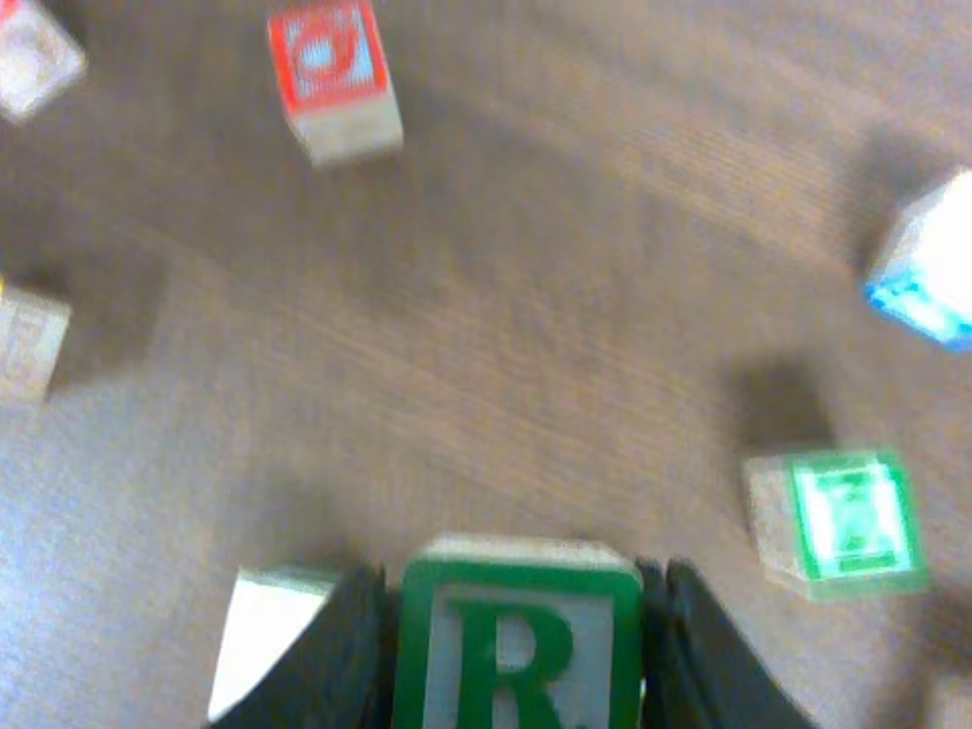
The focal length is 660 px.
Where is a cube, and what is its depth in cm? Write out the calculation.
Location: (325, 41)
Edges: (283, 94), (385, 68)
Size in the image = sqrt((385 - 283)^2 + (94 - 68)^2) = 105 px
Real size: about 3.0 cm
Distance = focal length * real size / size in the image = 660 * 3.0 / 105 = 18.9 cm
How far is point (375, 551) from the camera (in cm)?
20.2
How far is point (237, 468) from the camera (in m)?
0.205
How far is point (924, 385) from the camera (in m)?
0.207
